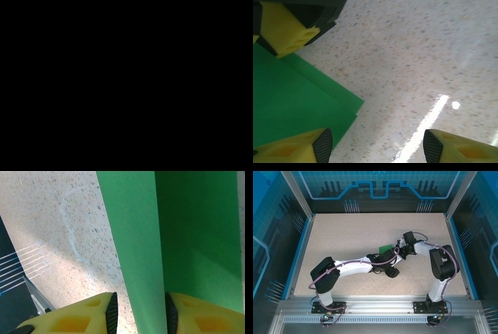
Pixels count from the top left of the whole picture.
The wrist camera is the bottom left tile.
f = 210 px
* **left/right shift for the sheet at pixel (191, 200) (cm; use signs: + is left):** -1.9
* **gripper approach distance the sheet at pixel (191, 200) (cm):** 1.0
